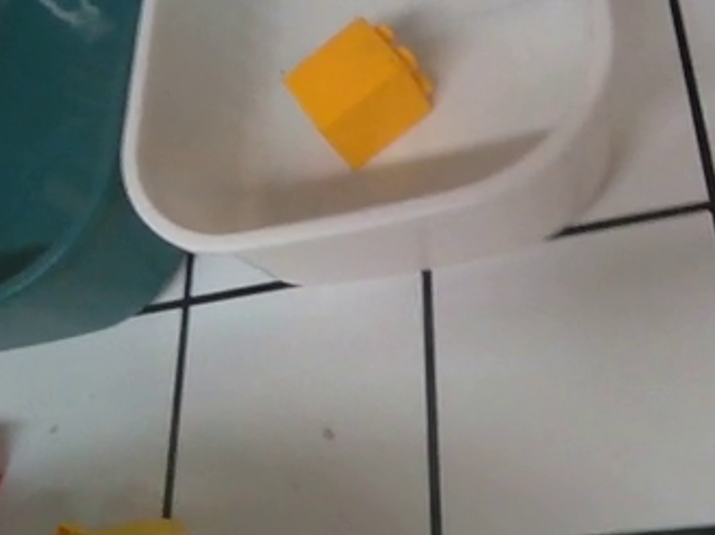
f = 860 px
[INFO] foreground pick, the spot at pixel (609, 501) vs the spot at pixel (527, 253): The spot at pixel (609, 501).
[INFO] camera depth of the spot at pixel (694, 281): 260 mm.
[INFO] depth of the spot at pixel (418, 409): 284 mm.
